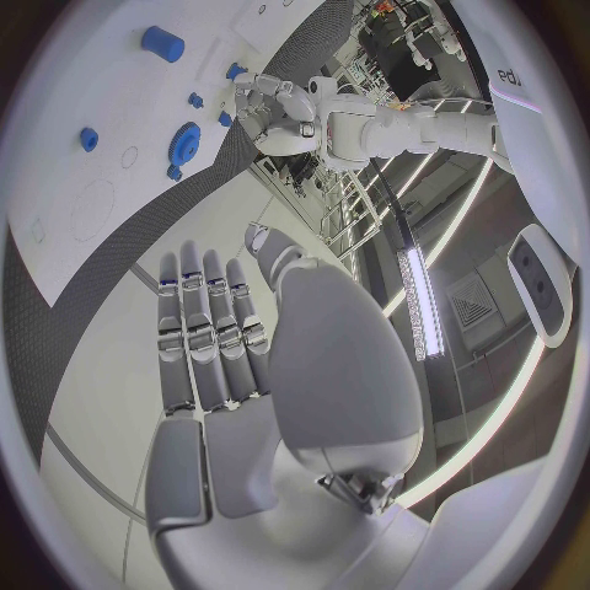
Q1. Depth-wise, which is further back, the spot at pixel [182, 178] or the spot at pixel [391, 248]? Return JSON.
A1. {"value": "spot at pixel [391, 248]"}

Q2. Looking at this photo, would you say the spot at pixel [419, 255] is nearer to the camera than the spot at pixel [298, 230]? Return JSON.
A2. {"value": true}

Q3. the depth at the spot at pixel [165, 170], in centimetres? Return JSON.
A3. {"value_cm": 20.3}

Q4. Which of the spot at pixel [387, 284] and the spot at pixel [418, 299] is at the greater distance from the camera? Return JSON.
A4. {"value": "spot at pixel [387, 284]"}

